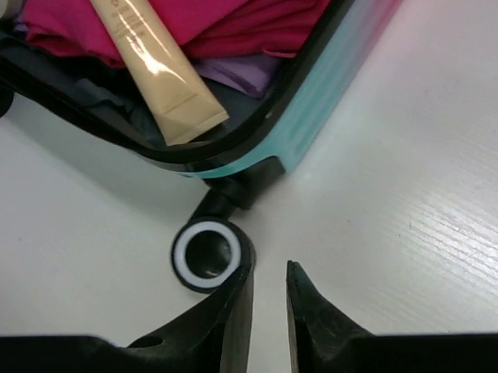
The left/right gap between the gripper fingers and the cream tube at x=158, y=79 measures 7.4 centimeters left.
To line the gripper up with the wheel at x=205, y=257, it needs to move 5.2 centimeters left.
